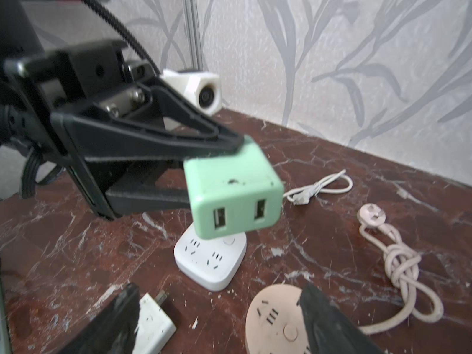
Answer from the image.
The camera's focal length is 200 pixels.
Question: If someone pokes the left side of the plug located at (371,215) from the camera's perspective, does it slide closer or farther with respect to the square white power strip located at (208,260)?
A: closer B: farther
Answer: B

Question: If this photo were flipped vertically, which side of the plug would the square white power strip appear on, left or right?
A: left B: right
Answer: A

